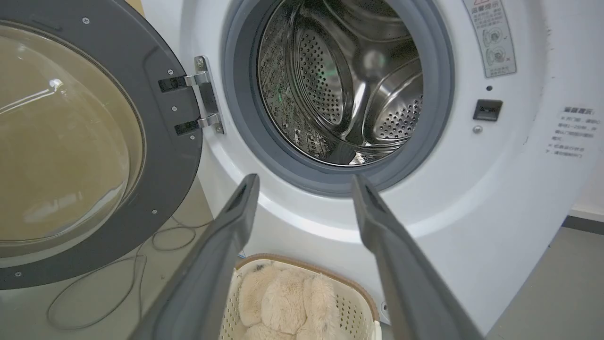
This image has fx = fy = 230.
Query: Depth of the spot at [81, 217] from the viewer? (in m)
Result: Around 0.293 m.
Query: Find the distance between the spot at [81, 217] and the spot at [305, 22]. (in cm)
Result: Best guess: 63.3 cm.
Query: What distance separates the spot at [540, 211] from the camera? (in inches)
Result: The camera is 9.3 in from the spot at [540, 211].
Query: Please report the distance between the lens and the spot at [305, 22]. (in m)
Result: About 0.614 m.
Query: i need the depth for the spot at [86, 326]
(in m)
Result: Depth: 0.545 m.
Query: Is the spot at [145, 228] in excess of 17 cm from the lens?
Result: Yes
